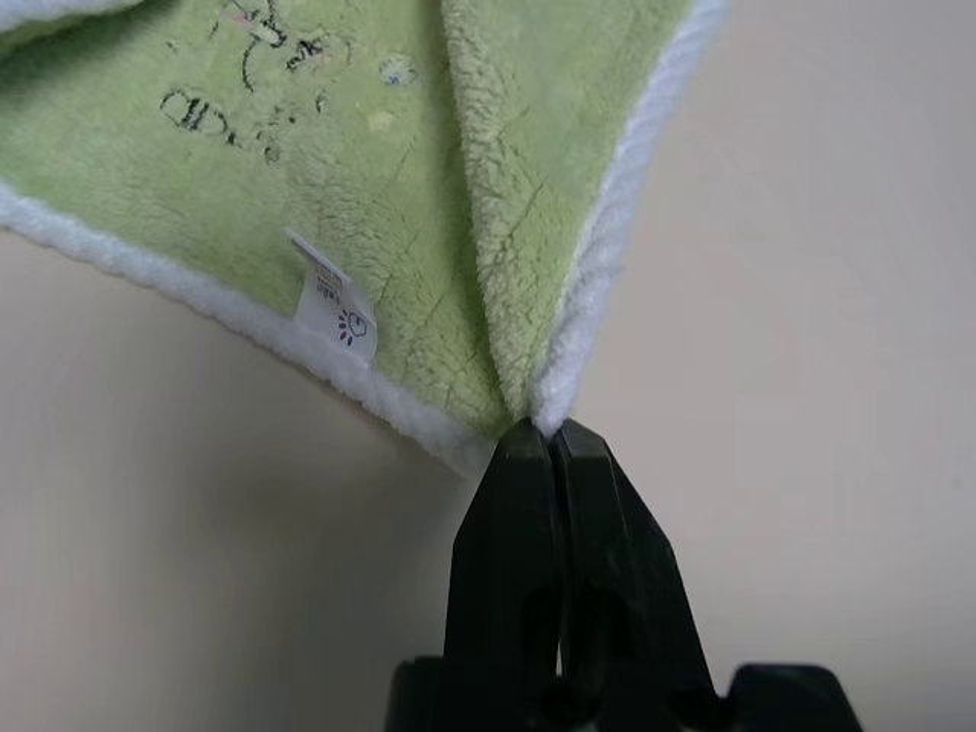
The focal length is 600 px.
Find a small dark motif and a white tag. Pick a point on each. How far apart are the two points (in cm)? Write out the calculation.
Small dark motif: at (246, 92), depth ≈ 17.0 cm
White tag: at (328, 313), depth ≈ 15.2 cm
Difference across the image ≈ 7.1 cm
Depth difference = 17.0 - 15.2 = 1.8 cm
Total distance = √(difference across the image² + depth difference²) = √(7.1² + 1.8²) = 7.3 cm
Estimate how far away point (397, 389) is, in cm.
14.8
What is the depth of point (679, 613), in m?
0.073
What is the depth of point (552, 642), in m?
0.080
